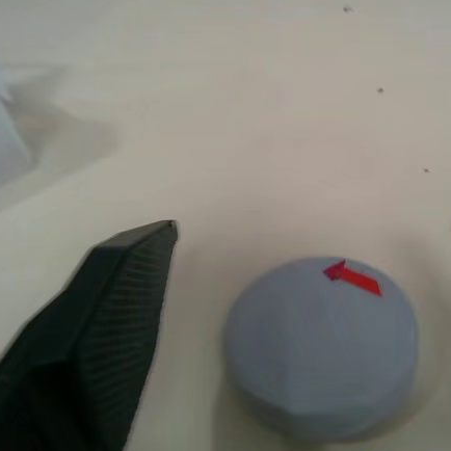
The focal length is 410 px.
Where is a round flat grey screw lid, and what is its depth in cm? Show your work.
Position in the image: (322, 347)
Endpoints: (223, 349), (418, 349)
Apparent span = 418 - 223 = 195 px
Actual span ≈ 4.4 cm
Depth = focal length * actual span / apparent span = 410 * 4.4 / 195 = 9.3 cm
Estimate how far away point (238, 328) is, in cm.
9.6
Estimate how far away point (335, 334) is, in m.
0.092
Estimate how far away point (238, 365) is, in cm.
9.0
